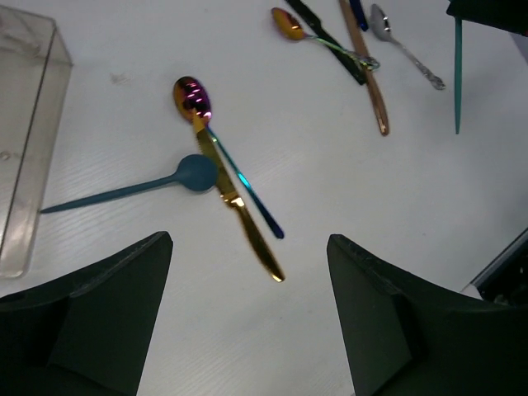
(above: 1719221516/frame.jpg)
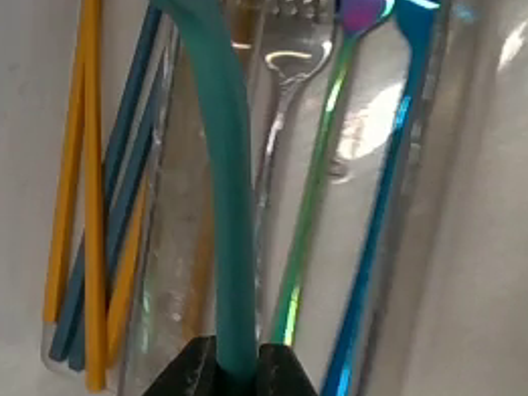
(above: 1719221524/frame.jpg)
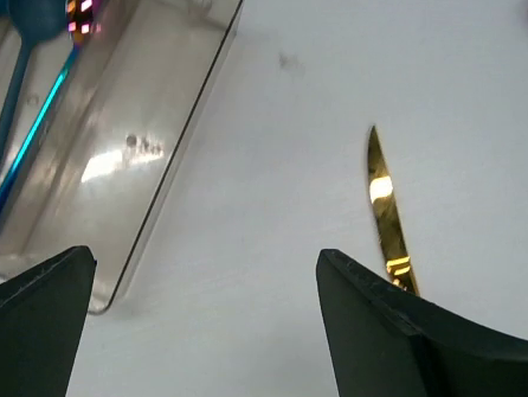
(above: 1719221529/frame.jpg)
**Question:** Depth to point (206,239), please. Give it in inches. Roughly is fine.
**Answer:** 13

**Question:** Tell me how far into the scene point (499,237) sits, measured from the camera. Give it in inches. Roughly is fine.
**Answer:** 15

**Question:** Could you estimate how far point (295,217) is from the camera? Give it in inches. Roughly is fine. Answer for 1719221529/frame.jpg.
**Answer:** 14

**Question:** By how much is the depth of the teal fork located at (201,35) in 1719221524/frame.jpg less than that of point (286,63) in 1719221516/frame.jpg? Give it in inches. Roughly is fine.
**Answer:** 12

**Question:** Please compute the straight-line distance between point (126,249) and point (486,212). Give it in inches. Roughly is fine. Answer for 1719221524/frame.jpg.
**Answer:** 6

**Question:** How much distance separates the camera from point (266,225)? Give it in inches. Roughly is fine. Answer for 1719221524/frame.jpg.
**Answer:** 12

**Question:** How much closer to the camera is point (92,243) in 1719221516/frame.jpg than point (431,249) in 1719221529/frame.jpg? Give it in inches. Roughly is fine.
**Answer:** 2

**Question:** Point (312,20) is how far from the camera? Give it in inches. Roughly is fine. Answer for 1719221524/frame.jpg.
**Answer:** 11

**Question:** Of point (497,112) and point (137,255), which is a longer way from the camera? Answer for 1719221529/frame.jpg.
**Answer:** point (497,112)

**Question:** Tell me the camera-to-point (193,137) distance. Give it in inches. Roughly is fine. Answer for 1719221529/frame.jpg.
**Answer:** 13

